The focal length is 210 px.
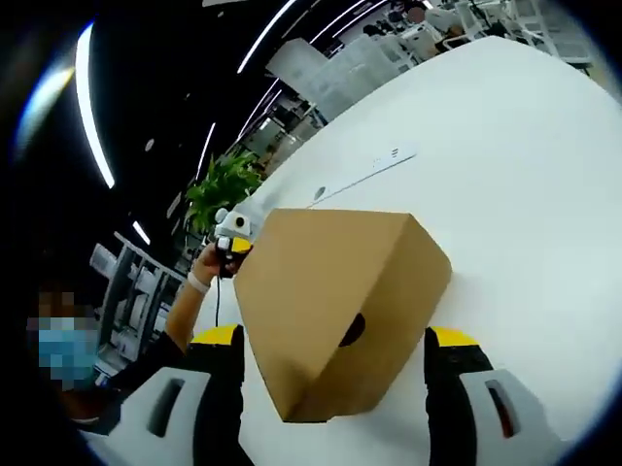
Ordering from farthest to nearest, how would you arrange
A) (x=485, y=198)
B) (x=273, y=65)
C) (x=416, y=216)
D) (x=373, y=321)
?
1. (x=273, y=65)
2. (x=416, y=216)
3. (x=485, y=198)
4. (x=373, y=321)

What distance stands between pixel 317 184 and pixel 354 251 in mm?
431

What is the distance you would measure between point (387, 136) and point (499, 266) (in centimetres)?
35.3

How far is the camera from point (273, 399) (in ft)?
0.351

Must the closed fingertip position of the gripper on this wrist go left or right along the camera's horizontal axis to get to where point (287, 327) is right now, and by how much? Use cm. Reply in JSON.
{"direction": "left", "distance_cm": 4.0}

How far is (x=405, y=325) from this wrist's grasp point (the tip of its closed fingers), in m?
0.047

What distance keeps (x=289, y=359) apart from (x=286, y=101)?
607.6 cm

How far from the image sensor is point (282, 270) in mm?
202

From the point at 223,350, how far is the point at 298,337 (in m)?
0.061

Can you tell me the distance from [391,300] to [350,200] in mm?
267

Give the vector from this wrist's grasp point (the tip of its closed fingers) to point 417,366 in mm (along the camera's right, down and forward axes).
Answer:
(67, 55, 9)

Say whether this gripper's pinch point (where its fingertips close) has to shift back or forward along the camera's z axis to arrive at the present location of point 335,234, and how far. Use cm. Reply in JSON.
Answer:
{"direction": "forward", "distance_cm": 3.3}

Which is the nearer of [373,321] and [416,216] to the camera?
[373,321]

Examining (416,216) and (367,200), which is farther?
(367,200)

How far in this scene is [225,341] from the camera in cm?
8.3

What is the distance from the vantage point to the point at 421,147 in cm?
28.2

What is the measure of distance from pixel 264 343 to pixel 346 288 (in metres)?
0.096

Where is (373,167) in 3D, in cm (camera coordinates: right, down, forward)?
(9.0, -13.1, 36.2)

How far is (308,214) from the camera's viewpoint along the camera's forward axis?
226mm

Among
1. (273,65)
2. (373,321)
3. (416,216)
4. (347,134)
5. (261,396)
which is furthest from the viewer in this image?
(273,65)

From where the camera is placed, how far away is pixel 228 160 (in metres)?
0.710

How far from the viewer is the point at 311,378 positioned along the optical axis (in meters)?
0.099

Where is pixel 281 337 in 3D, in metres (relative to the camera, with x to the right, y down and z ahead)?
(-0.034, 0.077, 0.142)

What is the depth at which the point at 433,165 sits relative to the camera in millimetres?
242

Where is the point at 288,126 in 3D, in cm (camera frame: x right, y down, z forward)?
(-103.5, -307.3, 503.0)

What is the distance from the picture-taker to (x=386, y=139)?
380 mm
